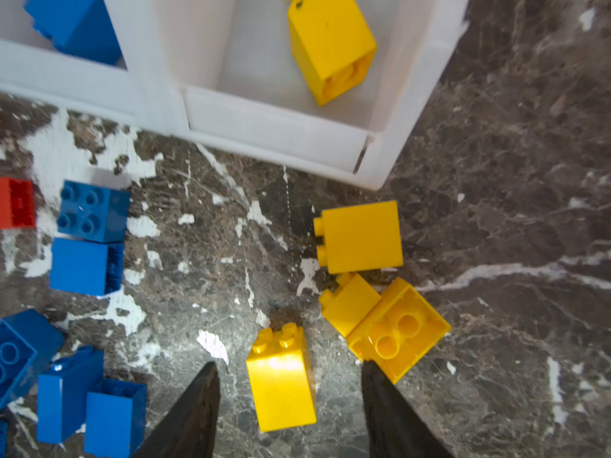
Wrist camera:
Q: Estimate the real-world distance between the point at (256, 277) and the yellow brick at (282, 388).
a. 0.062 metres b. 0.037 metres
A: a. 0.062 metres
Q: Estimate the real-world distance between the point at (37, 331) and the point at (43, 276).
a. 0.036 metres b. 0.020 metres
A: a. 0.036 metres
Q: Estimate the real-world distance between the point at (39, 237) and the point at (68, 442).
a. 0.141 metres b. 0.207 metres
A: a. 0.141 metres
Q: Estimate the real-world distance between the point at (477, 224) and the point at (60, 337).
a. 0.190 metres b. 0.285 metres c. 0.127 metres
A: b. 0.285 metres
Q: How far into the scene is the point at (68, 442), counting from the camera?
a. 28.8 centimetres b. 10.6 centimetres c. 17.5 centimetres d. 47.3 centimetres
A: c. 17.5 centimetres
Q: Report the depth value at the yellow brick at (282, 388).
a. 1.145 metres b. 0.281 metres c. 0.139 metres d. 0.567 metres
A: c. 0.139 metres
